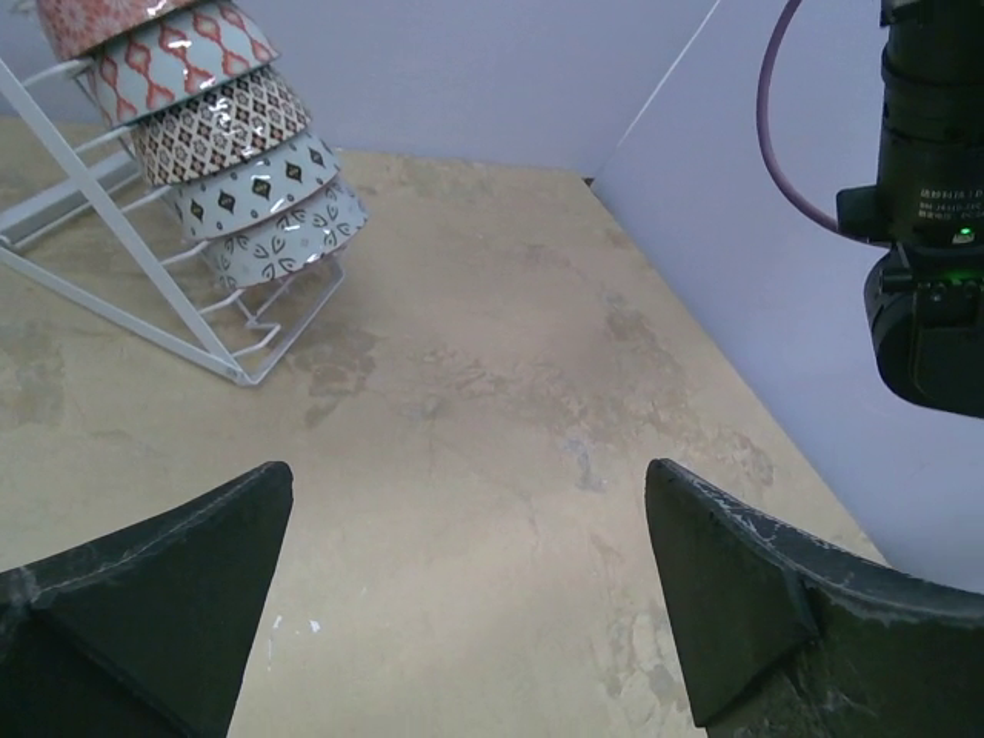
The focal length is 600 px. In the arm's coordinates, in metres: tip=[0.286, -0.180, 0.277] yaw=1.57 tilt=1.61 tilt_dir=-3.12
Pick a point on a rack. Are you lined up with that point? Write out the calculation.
Rack: pixel (89, 188)
Spot straight below the gripper: (265, 731)
Error right in the image ≈ -0.184 m
Error up in the image ≈ 0.230 m
Image right, in the arm's axes = (cos(yaw), sin(yaw)) = (cos(1.57), sin(1.57)) = (0.001, 1.000)
Image up, in the arm's axes = (-sin(yaw), cos(yaw)) = (-1.000, 0.001)
Move = error right * image right + error up * image up = -0.184 * (0.001, 1.000) + 0.230 * (-1.000, 0.001) = (-0.230, -0.184) m
New position = tip + move = (0.286, -0.180) + (-0.230, -0.184) = (0.056, -0.364) m
Length of the move = sqrt((-0.230)^2 + (-0.184)^2) = 0.295 m
Lined up (within 0.02 m)? 0.295 >= 0.02, so no
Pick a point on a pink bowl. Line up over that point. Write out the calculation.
Pink bowl: pixel (77, 26)
Spot straight below the gripper: (265, 731)
Error right in the image ≈ -0.201 m
Error up in the image ≈ 0.257 m
Image right, in the arm's axes = (cos(yaw), sin(yaw)) = (cos(1.57), sin(1.57)) = (0.001, 1.000)
Image up, in the arm's axes = (-sin(yaw), cos(yaw)) = (-1.000, 0.001)
Move = error right * image right + error up * image up = -0.201 * (0.001, 1.000) + 0.257 * (-1.000, 0.001) = (-0.257, -0.201) m
New position = tip + move = (0.286, -0.180) + (-0.257, -0.201) = (0.029, -0.381) m
Length of the move = sqrt((-0.257)^2 + (-0.201)^2) = 0.326 m
Lined up already (within 0.02 m)? 0.326 >= 0.02, so no
